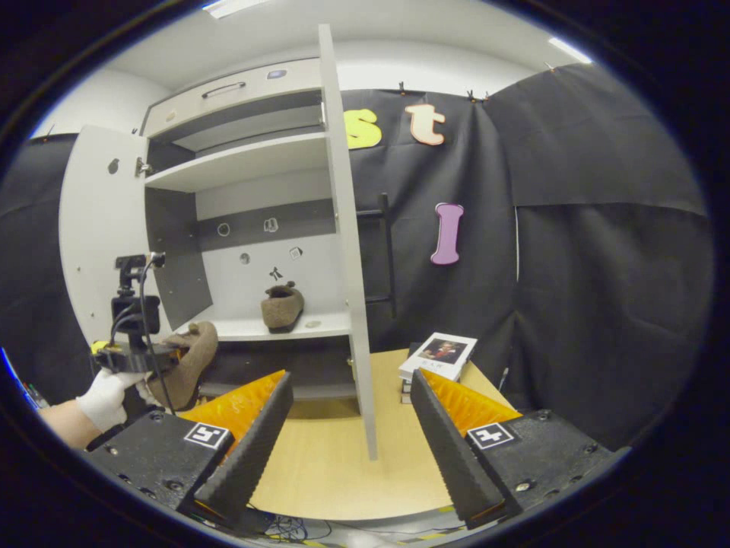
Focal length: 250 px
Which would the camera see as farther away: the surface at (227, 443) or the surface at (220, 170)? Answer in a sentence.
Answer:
The surface at (220, 170) is further.
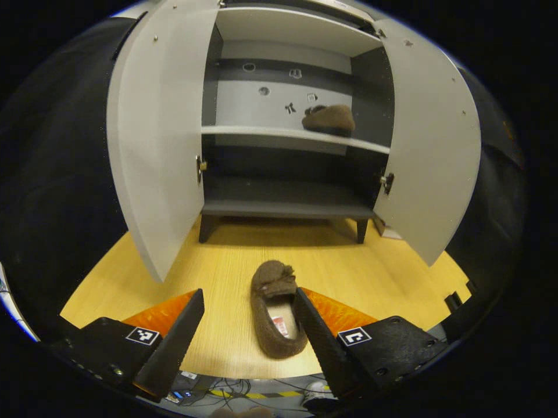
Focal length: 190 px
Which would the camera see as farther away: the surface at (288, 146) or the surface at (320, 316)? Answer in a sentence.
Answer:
The surface at (288, 146) is further.
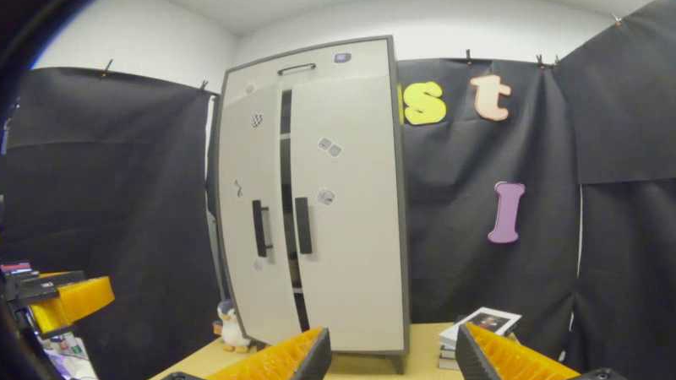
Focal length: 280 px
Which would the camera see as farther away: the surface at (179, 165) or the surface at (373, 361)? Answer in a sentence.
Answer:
The surface at (179, 165) is further.
